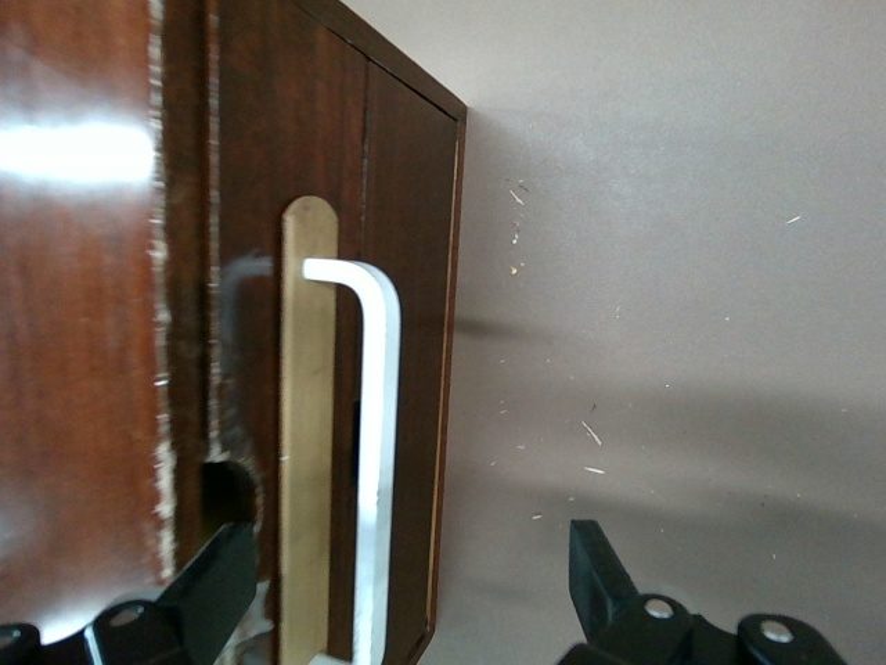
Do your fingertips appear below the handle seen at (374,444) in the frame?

yes

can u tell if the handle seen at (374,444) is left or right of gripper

left

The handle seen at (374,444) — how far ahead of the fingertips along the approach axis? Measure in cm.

1.5 cm

